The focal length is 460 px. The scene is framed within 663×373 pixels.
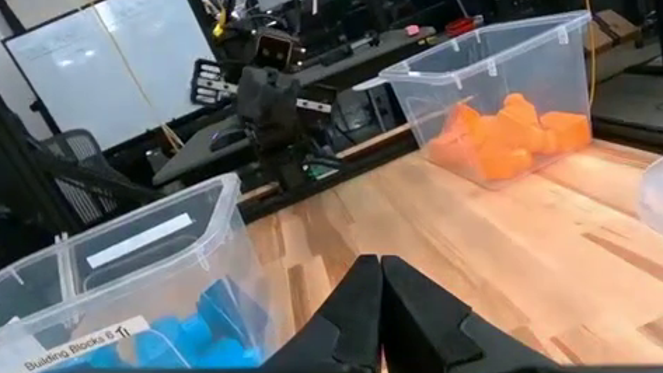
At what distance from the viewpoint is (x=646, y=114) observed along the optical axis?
258.9 centimetres

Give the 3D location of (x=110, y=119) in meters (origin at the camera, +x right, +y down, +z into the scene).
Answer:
(-1.601, -0.481, 3.321)

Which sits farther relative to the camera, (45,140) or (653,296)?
(45,140)

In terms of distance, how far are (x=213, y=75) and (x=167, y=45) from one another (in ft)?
9.786

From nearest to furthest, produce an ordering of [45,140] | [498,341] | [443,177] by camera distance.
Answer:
1. [498,341]
2. [443,177]
3. [45,140]

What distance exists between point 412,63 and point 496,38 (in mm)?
126

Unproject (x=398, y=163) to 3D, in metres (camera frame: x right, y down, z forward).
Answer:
(0.112, -0.038, 0.752)

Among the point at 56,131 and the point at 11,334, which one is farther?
the point at 56,131

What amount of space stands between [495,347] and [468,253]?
0.393m

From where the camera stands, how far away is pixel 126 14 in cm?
318.5

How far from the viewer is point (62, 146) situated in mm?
2678

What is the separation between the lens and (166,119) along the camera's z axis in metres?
3.372

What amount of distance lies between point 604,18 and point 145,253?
494.8 centimetres

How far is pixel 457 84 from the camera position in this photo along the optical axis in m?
0.471

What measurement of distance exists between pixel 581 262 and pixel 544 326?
78 millimetres

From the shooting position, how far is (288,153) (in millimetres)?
749

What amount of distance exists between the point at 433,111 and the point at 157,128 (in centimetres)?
319.1

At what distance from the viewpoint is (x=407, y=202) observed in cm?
59.9

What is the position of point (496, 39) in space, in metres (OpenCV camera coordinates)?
(0.243, -0.215, 0.667)

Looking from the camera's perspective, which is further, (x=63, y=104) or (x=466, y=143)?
(x=63, y=104)

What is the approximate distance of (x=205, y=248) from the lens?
290mm

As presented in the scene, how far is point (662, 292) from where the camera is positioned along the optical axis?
303 millimetres

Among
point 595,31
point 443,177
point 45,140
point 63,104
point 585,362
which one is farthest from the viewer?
point 595,31
